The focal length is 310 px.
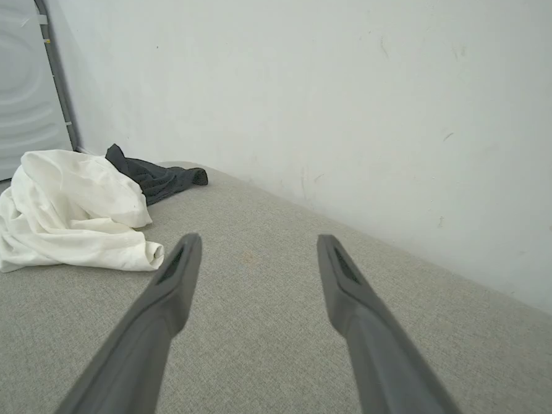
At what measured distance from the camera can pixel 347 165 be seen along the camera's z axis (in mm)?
539

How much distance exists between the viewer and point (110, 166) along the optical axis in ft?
1.333

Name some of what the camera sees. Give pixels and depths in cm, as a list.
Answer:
- garment (65, 217): 33.5 cm

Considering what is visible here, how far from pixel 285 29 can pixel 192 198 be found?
0.332 meters

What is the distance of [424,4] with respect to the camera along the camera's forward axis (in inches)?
14.87

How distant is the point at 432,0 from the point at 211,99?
496 millimetres

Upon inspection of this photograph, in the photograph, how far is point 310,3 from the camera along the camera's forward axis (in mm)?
476

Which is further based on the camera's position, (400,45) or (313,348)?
(400,45)

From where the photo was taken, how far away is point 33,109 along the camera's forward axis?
1306 millimetres

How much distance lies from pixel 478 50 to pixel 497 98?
6.1 cm

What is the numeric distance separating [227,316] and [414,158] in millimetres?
356

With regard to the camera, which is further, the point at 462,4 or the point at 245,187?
the point at 245,187

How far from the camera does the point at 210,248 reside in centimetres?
34.1

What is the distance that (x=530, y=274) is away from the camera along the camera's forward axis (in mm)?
409

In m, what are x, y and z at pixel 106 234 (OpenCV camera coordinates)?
(-0.175, 0.029, 0.304)

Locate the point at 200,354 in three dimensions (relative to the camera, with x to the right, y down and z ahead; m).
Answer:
(-0.056, 0.111, 0.225)

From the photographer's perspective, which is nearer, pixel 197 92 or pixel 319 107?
pixel 319 107

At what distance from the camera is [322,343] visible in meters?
0.242
